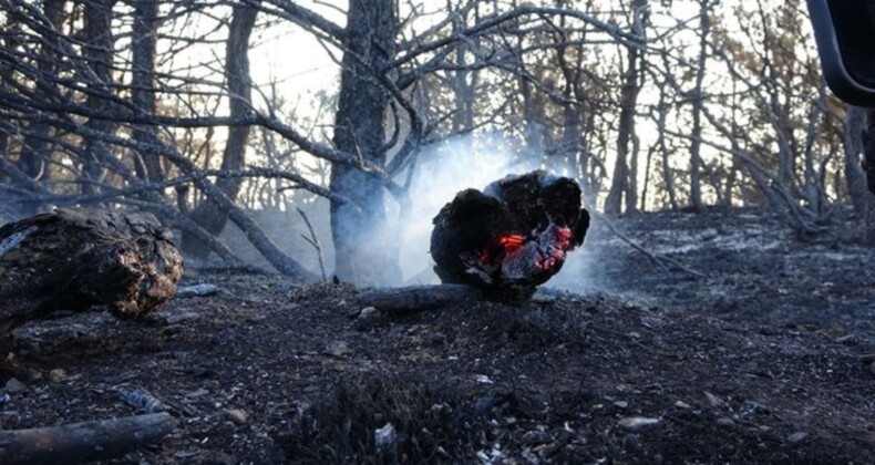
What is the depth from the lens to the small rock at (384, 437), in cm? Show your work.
Edges: (387, 422), (387, 448)
Real size parallel to the image plane ≈ 6.4 cm
Apparent size = 448 - 422 = 26 px
Focal length ≈ 920 px
Depth = focal length × real size / apparent size = 920 × 6.4 / 26 = 226.5 cm
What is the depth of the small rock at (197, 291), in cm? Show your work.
Edges: (176, 291), (219, 289)
Real size parallel to the image plane ≈ 22.9 cm
Apparent size = √((219 - 176)² + (291 - 289)²) = 43 px
Depth = focal length × real size / apparent size = 920 × 22.9 / 43 = 490.0 cm
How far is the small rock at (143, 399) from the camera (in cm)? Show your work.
Edges: (121, 389), (160, 411)
Real size parallel to the image plane ≈ 13.4 cm
Apparent size = √((160 - 121)² + (411 - 389)²) = 45 px
Depth = focal length × real size / apparent size = 920 × 13.4 / 45 = 274.0 cm
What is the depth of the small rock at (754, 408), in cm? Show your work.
Edges: (738, 411), (768, 407)
Real size parallel to the image plane ≈ 9.0 cm
Apparent size = √((768 - 738)² + (411 - 407)²) = 30 px
Depth = focal length × real size / apparent size = 920 × 9.0 / 30 = 276.0 cm
